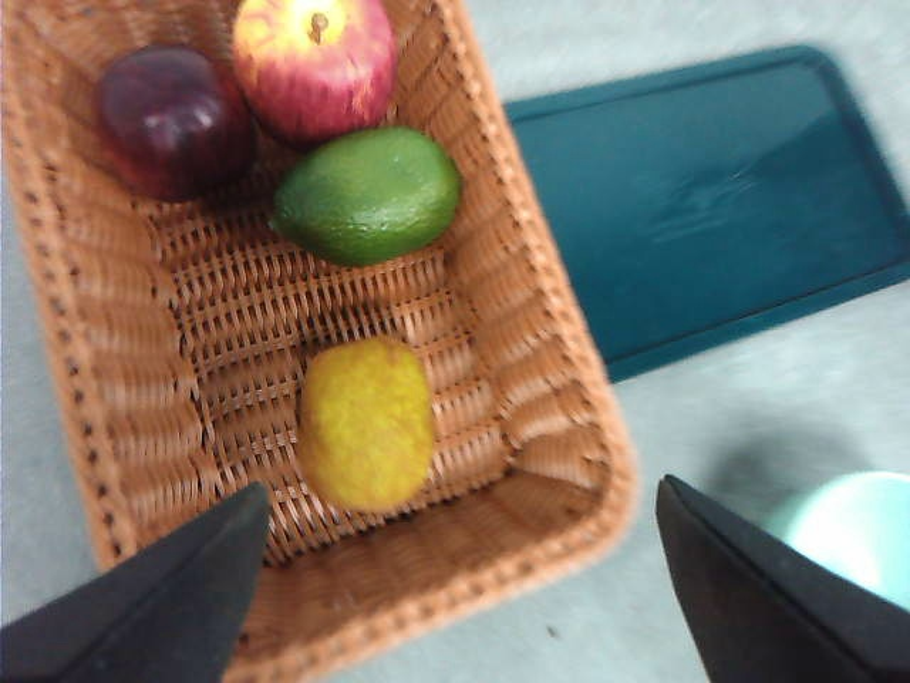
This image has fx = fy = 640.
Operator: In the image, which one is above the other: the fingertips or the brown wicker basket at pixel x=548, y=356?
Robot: the brown wicker basket at pixel x=548, y=356
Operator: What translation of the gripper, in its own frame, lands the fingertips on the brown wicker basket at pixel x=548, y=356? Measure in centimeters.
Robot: right 3.4cm, down 3.2cm, forward 15.2cm
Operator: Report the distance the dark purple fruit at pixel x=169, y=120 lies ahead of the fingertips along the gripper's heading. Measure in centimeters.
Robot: 15.9cm
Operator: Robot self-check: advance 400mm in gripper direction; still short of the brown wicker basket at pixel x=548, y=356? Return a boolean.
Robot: false
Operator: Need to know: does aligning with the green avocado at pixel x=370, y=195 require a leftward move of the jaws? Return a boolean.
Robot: true
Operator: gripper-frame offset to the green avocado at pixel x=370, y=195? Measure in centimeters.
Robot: left 4.0cm, up 3.4cm, forward 16.6cm
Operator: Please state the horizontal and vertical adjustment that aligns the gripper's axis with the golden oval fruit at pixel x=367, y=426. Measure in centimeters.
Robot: left 3.9cm, down 4.6cm
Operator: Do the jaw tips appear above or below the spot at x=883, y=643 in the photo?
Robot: above
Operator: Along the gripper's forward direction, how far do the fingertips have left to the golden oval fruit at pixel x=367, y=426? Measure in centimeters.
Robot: 11.6cm
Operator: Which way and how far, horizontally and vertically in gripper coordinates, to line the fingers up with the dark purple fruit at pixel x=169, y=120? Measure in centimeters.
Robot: left 11.5cm, up 6.4cm
